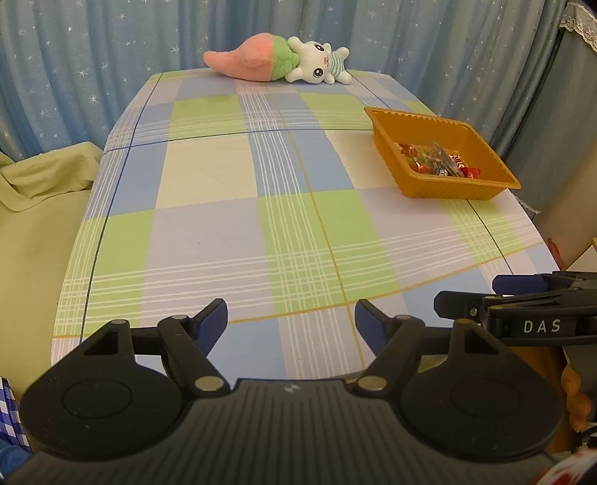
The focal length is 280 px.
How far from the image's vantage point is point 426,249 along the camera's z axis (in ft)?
1.17

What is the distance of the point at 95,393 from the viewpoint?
4.7 centimetres

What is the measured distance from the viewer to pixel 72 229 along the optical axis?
70.2 cm

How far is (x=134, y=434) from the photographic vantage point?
39 mm

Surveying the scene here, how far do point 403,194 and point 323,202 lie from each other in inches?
5.40

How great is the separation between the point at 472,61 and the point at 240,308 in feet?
4.53

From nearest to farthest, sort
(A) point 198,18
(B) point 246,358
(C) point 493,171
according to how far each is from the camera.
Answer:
1. (B) point 246,358
2. (C) point 493,171
3. (A) point 198,18

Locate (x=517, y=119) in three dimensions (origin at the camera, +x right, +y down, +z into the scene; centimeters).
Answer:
(118.1, -61.3, 99.6)

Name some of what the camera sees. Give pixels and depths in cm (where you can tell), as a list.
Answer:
- pink carrot plush (246, 61): 56.9 cm
- orange plastic tray (459, 184): 38.3 cm
- white rabbit plush (317, 63): 61.9 cm
- pale green cloth-covered seat (37, 186)

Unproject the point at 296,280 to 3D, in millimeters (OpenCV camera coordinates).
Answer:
(5, 49, 310)

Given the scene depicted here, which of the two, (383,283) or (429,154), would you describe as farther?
(429,154)

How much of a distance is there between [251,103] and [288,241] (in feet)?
1.25

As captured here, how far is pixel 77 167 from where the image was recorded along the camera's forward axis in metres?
0.75

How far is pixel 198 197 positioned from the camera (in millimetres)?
376

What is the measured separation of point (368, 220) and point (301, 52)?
0.51 metres

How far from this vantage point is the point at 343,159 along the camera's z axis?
1.518ft

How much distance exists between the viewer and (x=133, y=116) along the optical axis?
0.51m

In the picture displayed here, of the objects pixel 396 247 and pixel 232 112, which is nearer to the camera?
pixel 396 247
